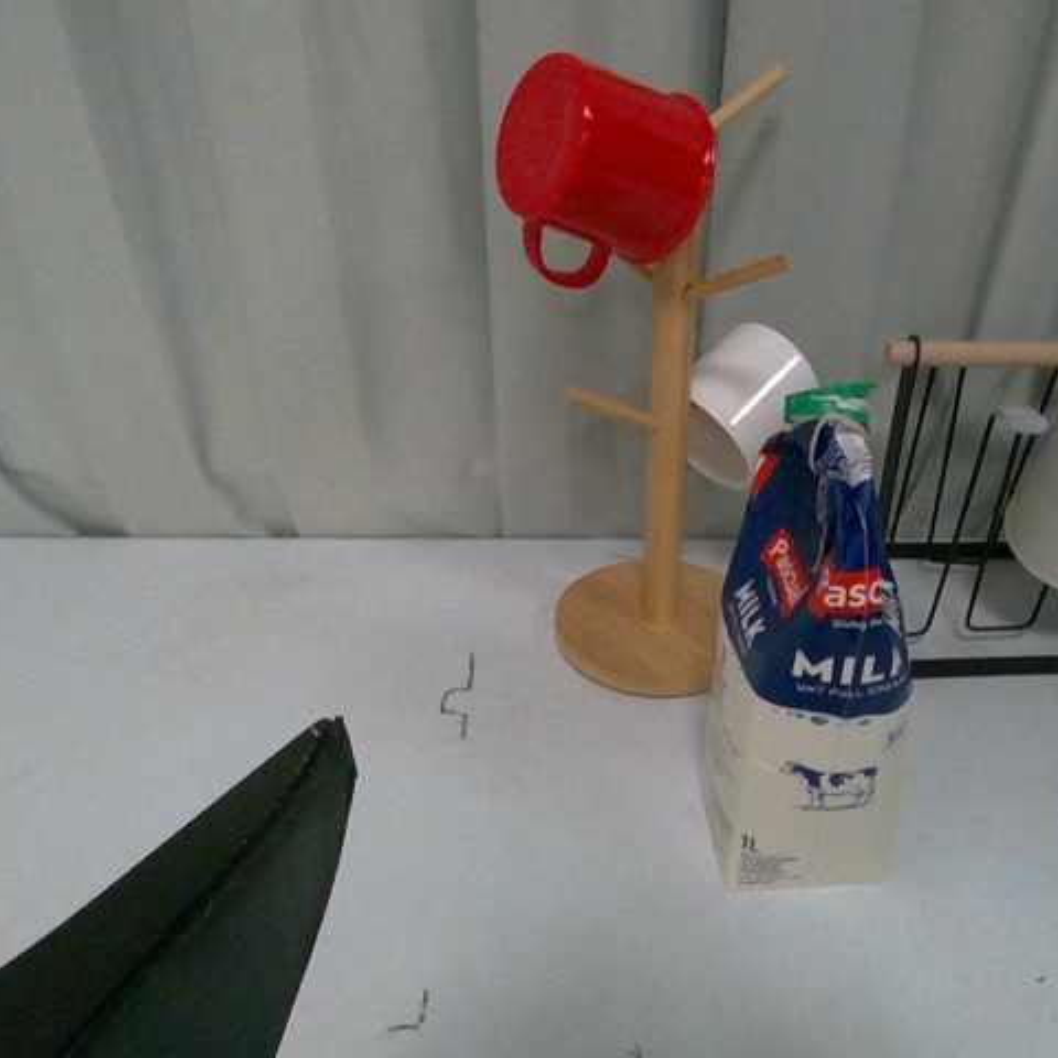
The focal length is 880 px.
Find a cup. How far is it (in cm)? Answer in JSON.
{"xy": [605, 159], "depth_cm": 34.4}
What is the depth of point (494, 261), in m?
0.489
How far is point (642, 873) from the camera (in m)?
0.392
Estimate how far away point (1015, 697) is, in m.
0.497
